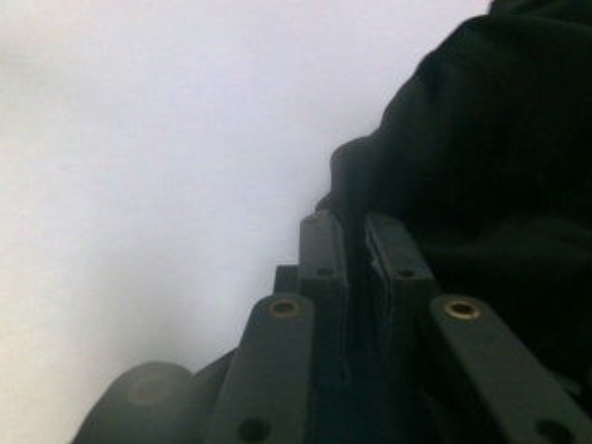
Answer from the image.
nearer the camera? the black cloth at (550, 167) or the spot at pixel (276, 49)
=> the black cloth at (550, 167)
How far would I have to move to get from the spot at pixel (565, 123) to the black cloth at (550, 167) in a straight line? Measure in centimeters. Round it.
=> about 2 cm
Am I right that the spot at pixel (507, 306) is closer to the camera than the spot at pixel (17, 49), or not?
=> yes
If you stretched a string from the spot at pixel (504, 95) straight to the spot at pixel (356, 374), how long would it be? Measure in centimeters. Round it.
=> about 13 cm
